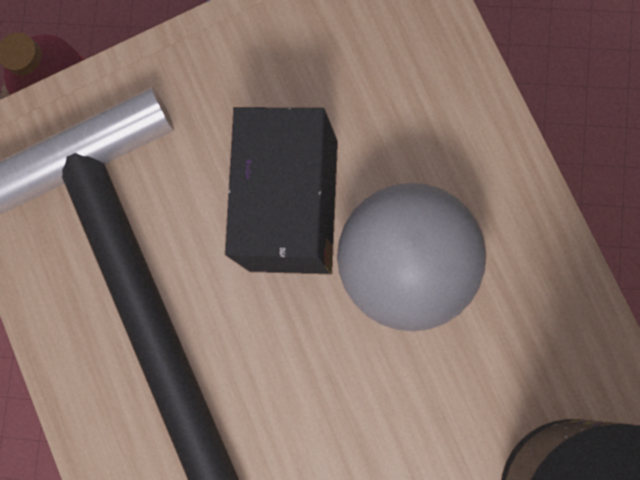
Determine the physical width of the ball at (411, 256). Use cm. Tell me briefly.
Around 7.2 cm across.
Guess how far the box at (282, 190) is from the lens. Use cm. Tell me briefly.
Somewhere near 49.8 cm.
